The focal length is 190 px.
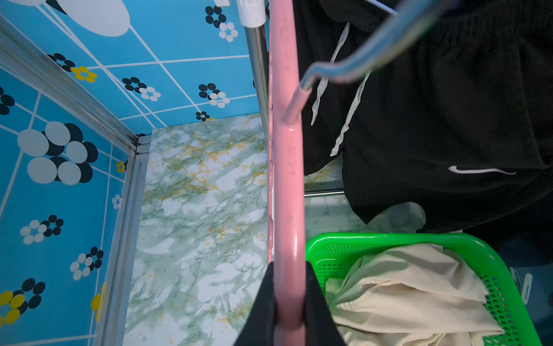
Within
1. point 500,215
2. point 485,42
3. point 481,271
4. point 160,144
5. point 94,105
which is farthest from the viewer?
point 160,144

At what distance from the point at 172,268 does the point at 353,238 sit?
39.0 cm

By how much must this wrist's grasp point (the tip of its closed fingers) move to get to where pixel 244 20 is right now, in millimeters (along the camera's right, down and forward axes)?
(-41, -183, 97)

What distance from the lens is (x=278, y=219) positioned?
0.074m

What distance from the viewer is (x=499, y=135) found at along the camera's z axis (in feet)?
0.573

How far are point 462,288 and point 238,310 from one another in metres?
0.403

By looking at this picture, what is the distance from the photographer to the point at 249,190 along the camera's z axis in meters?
0.498

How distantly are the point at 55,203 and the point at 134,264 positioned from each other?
182mm

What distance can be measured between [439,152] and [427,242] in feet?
0.711

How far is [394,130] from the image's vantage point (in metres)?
0.269

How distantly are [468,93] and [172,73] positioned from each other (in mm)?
523

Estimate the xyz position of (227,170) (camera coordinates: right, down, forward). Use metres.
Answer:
(-0.157, 0.020, 0.520)

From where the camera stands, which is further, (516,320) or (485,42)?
(516,320)

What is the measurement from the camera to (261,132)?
57.2 centimetres

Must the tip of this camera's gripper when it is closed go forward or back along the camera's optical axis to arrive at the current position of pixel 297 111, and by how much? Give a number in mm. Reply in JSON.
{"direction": "back", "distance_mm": 22}

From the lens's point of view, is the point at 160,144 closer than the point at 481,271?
No

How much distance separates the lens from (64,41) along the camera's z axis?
0.351 metres

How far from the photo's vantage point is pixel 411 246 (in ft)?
1.178

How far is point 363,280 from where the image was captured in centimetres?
34.7

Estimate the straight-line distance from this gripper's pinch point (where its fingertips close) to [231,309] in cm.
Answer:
39.2

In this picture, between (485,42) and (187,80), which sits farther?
(187,80)

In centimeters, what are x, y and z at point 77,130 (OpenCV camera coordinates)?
(-46.4, -6.6, 42.9)

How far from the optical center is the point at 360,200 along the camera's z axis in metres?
0.445

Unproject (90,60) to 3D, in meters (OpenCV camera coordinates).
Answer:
(-0.392, -0.191, 0.385)

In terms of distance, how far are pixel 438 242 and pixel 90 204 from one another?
730mm

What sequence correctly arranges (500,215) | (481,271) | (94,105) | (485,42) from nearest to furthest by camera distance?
(485,42), (500,215), (481,271), (94,105)

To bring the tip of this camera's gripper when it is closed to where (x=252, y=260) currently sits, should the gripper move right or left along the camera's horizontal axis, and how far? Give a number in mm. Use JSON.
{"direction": "left", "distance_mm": 74}
